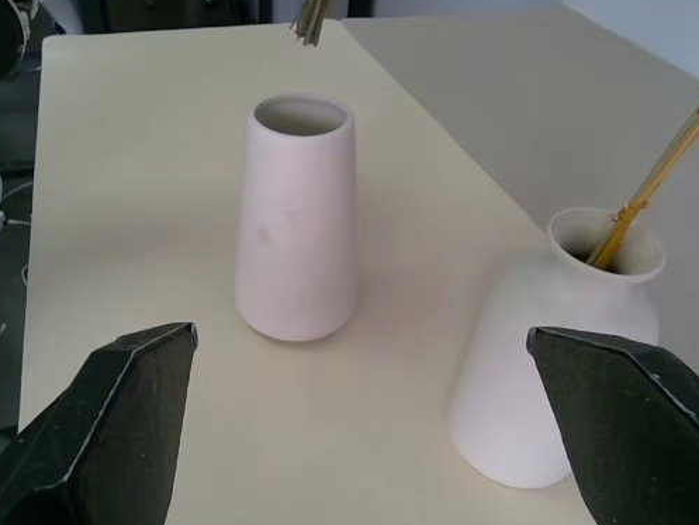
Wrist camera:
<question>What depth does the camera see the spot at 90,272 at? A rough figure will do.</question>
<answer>38 cm</answer>
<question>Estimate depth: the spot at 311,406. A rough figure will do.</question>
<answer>31 cm</answer>
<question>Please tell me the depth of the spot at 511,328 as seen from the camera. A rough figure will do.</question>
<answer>25 cm</answer>
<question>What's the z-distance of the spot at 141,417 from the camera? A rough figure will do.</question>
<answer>7 cm</answer>
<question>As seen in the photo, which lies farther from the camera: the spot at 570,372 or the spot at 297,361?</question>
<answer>the spot at 297,361</answer>
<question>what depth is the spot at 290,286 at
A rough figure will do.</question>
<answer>31 cm</answer>
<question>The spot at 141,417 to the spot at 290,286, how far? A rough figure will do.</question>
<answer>24 cm</answer>
